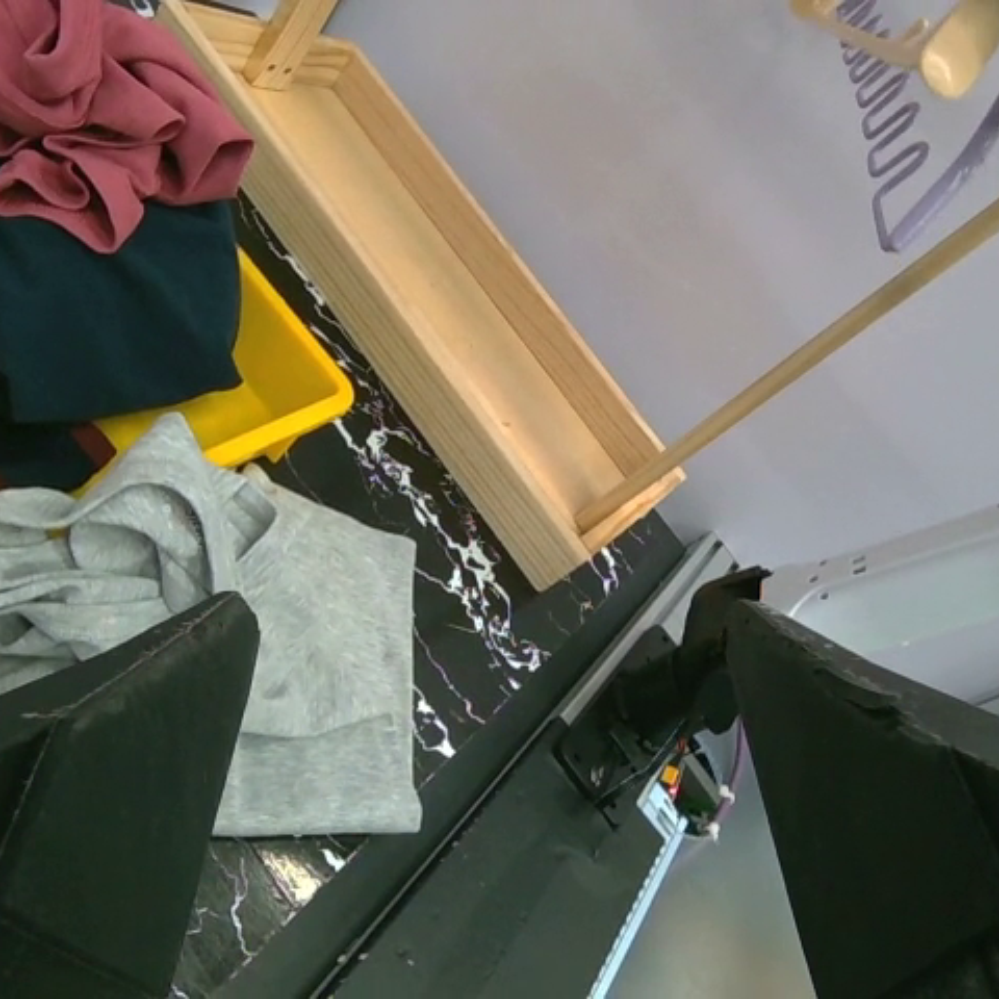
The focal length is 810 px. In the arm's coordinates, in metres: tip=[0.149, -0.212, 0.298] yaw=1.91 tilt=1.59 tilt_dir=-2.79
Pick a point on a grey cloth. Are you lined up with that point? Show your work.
Grey cloth: pixel (59, 577)
Going straight down, the gripper lands at: (39, 936)
Error right in the image: about -0.053 m, ignoring height (the point only appears right of the landing spot because of the viewpoint)
Error up in the image: about 0.110 m
Image right, in the arm's axes = (cos(yaw), sin(yaw)) = (cos(1.91), sin(1.91)) = (-0.333, 0.943)
Image up, in the arm's axes = (-sin(yaw), cos(yaw)) = (-0.943, -0.333)
Move = error right * image right + error up * image up = -0.053 * (-0.333, 0.943) + 0.110 * (-0.943, -0.333) = (-0.086, -0.087) m
New position = tip + move = (0.149, -0.212) + (-0.086, -0.087) = (0.063, -0.299) m
Length of the move = sqrt((-0.086)^2 + (-0.087)^2) = 0.122 m
Lined up (within 0.02 m)? 0.122 >= 0.02, so no
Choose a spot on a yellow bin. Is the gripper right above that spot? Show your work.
Yellow bin: pixel (296, 390)
Going straight down, the gripper lands at: (39, 936)
Error right in the image: about 0.033 m
Error up in the image: about 0.328 m
Image right, in the arm's axes = (cos(yaw), sin(yaw)) = (cos(1.91), sin(1.91)) = (-0.333, 0.943)
Image up, in the arm's axes = (-sin(yaw), cos(yaw)) = (-0.943, -0.333)
Move = error right * image right + error up * image up = 0.033 * (-0.333, 0.943) + 0.328 * (-0.943, -0.333) = (-0.320, -0.078) m
New position = tip + move = (0.149, -0.212) + (-0.320, -0.078) = (-0.171, -0.290) m
Length of the move = sqrt((-0.320)^2 + (-0.078)^2) = 0.329 m
Lined up (within 0.02 m)? 0.329 >= 0.02, so no
